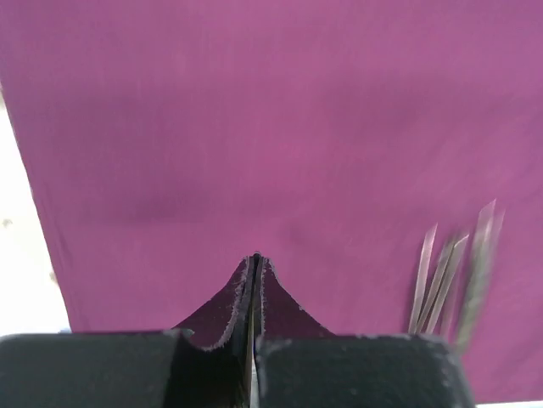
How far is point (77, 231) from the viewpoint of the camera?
21.1 cm

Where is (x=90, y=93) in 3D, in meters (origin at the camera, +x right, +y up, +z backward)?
(-0.103, 0.062, -0.181)

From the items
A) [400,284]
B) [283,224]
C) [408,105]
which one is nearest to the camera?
[408,105]

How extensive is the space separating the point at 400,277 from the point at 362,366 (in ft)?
0.728

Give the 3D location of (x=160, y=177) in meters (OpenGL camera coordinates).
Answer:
(-0.071, 0.018, -0.201)

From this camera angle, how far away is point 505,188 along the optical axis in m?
0.214

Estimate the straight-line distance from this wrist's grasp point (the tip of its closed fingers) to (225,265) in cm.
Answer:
8.3

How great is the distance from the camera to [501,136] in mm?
201

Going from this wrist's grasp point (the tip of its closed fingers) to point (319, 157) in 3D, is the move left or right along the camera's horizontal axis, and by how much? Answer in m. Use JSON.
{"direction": "right", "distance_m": 0.034}

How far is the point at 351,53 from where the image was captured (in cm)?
18.0

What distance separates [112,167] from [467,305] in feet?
0.873

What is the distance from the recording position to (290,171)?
203mm

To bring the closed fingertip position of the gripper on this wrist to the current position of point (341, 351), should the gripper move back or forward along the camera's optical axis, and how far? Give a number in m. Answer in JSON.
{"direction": "back", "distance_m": 0.116}

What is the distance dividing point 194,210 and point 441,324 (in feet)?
0.672

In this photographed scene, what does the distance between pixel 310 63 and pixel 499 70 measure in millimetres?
109

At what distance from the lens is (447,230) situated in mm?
224

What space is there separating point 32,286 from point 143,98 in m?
0.153

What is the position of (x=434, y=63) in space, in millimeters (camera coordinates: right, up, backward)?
(89, 80, -184)

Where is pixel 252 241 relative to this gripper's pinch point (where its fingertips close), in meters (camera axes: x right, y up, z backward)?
(-0.008, 0.001, -0.072)

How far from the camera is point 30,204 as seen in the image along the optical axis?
0.665 feet

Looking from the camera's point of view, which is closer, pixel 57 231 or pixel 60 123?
pixel 60 123

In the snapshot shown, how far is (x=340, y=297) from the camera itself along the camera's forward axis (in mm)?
240

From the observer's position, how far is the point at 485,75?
0.616ft

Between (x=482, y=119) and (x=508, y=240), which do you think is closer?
(x=482, y=119)

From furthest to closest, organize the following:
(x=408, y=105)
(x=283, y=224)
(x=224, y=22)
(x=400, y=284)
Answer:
(x=400, y=284), (x=283, y=224), (x=408, y=105), (x=224, y=22)

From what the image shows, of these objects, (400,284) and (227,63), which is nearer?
(227,63)
